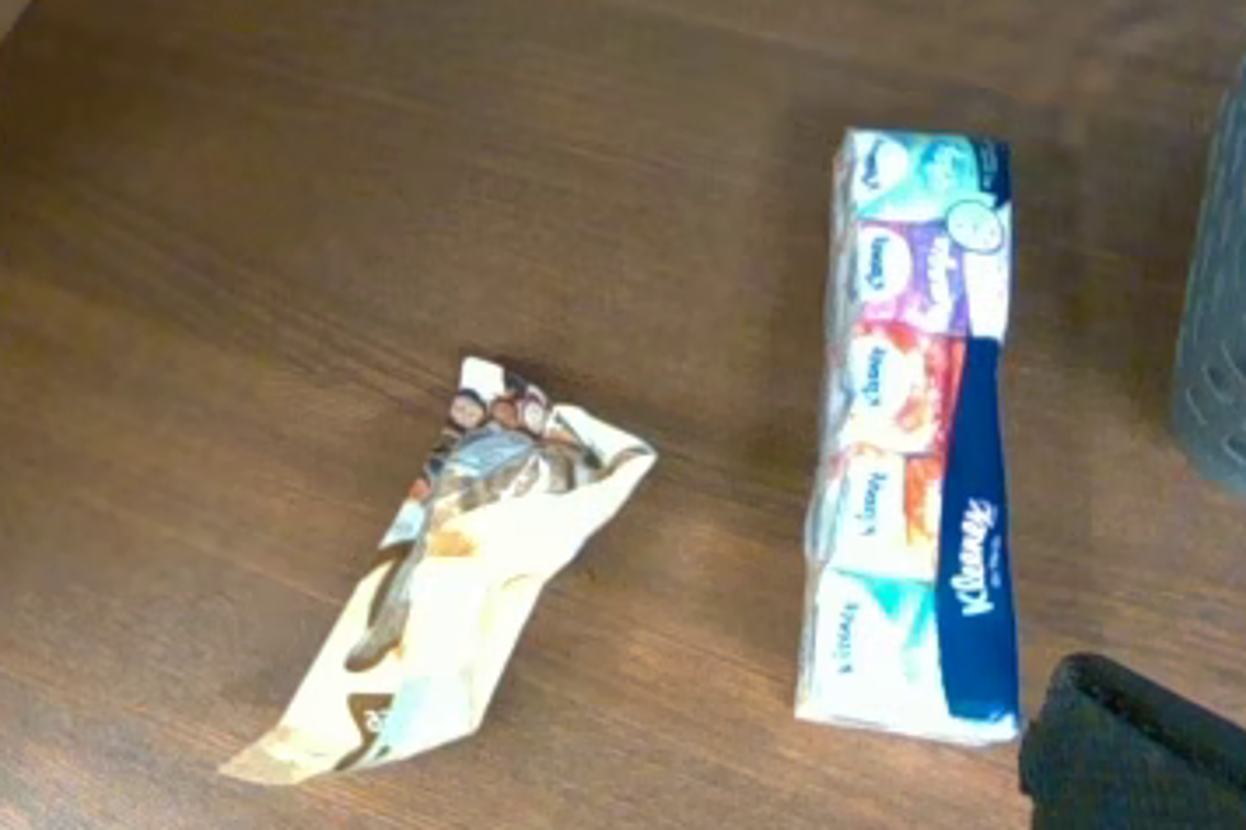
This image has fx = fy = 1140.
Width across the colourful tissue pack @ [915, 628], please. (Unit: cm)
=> Looks like 6.8 cm.
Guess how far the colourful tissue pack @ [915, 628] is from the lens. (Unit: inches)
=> Maybe 16.9 in.
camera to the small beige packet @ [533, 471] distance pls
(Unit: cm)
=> About 48.0 cm from the camera.
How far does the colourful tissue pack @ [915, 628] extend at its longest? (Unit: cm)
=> About 26.2 cm, I think.
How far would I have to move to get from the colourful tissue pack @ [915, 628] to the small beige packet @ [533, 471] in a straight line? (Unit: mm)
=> Estimated: 160 mm.
